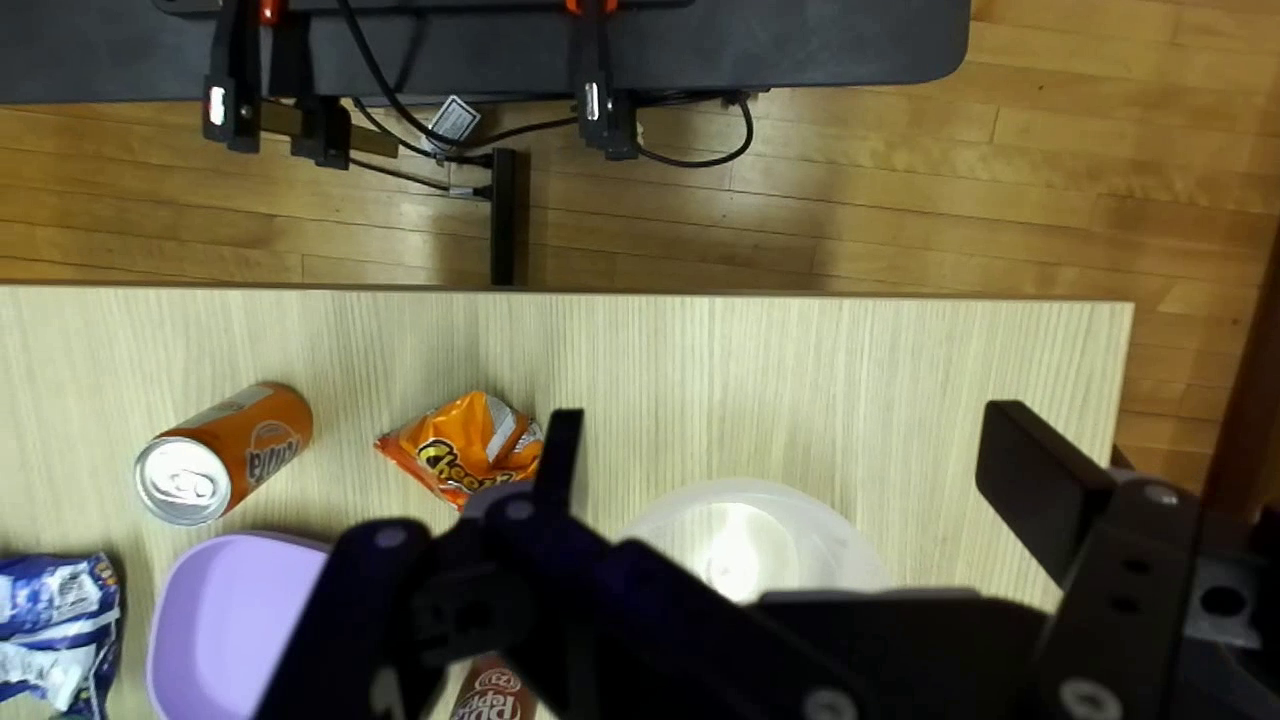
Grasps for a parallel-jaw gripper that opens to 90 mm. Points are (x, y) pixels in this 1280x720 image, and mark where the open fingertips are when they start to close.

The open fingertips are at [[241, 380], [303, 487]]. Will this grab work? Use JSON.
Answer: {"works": false, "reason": "slips"}

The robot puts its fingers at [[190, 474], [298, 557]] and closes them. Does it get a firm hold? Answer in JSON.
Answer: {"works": false, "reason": "finger_hits_object"}

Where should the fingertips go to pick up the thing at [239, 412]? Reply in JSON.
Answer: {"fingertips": [[174, 406], [256, 512]]}

